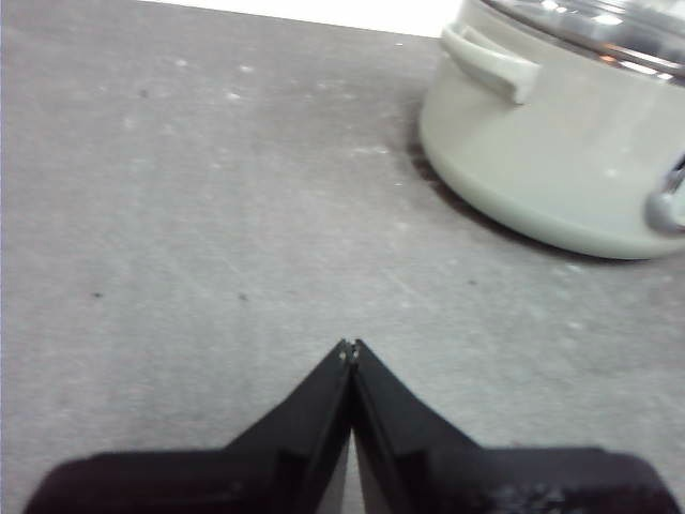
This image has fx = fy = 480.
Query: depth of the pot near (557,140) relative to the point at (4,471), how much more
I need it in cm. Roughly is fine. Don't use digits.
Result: Eleven centimetres
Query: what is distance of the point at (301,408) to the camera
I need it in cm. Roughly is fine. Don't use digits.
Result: Nine centimetres
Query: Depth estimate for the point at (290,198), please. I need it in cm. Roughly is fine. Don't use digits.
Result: Thirty-five centimetres
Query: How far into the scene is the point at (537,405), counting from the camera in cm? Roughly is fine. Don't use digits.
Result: Twenty-five centimetres
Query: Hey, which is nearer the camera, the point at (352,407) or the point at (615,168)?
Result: The point at (352,407)
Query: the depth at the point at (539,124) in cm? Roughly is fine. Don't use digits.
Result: Thirty centimetres
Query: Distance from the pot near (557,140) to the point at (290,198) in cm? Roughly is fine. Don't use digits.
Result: Eighteen centimetres
